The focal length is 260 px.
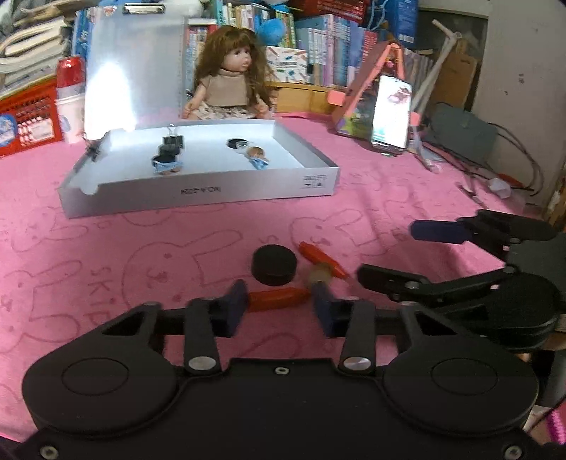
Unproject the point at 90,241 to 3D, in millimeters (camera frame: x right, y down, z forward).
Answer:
(-166, 16, 186)

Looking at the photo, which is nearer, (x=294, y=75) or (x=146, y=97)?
(x=146, y=97)

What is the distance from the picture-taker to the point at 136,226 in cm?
21.3

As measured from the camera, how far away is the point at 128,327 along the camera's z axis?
0.074 meters

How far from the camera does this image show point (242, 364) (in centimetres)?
6.0

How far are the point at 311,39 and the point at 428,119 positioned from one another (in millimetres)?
452

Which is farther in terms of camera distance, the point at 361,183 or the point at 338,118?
the point at 338,118

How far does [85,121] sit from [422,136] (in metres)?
0.827

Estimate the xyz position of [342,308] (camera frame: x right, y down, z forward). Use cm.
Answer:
(2.4, 3.3, 9.8)

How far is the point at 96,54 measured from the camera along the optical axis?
0.359 meters

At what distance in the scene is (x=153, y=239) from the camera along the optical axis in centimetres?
20.2

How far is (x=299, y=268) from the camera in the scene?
200 mm

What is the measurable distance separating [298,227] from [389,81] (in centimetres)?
42.2

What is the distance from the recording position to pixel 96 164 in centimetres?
29.2

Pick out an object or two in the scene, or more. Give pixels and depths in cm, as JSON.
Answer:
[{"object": "black disc", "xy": [274, 264], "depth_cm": 18.5}, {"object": "white box", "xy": [198, 193], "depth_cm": 24.2}, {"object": "pink cloth", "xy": [105, 262], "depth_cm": 17.2}]

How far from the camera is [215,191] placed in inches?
9.79

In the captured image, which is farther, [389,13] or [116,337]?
[389,13]

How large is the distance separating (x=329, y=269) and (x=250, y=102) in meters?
0.457
